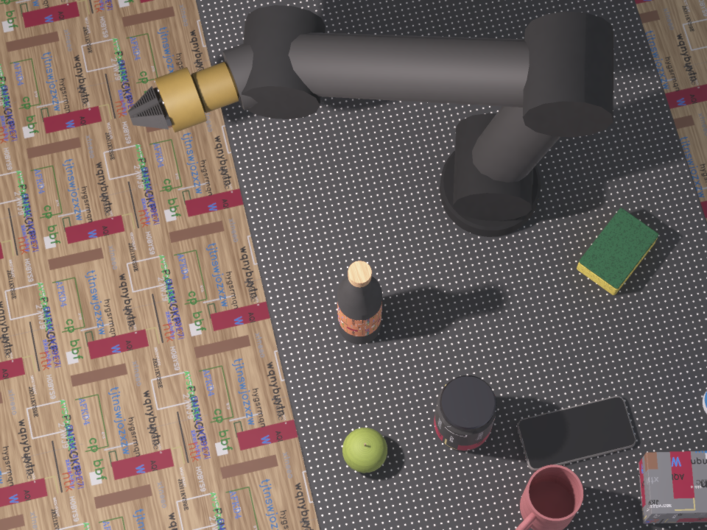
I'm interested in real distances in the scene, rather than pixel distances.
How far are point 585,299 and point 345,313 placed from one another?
0.36 meters

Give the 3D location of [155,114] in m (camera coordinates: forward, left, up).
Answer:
(2.270, 0.262, 0.199)

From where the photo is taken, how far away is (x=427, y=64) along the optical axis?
215.2 centimetres

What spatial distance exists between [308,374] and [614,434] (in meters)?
0.43

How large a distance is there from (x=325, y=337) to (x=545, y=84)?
55.1cm

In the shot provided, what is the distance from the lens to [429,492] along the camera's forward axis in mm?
2339

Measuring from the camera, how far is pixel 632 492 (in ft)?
7.67

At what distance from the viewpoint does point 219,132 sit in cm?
323.2

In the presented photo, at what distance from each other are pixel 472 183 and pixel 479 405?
30.6 cm

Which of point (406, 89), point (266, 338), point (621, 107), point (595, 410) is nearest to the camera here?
point (406, 89)

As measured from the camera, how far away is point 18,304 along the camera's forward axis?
3.13 meters

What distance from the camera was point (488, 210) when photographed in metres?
2.39

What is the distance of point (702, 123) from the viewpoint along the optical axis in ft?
10.62

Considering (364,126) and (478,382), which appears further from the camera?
(364,126)

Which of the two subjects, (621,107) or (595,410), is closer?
(595,410)

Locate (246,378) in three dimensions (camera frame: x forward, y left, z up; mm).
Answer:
(3080, 192, -203)

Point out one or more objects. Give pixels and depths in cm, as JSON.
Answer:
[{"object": "sponge", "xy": [617, 251], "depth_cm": 241.1}, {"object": "jar", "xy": [465, 413], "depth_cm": 224.7}]

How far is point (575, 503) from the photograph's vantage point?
2.30 metres
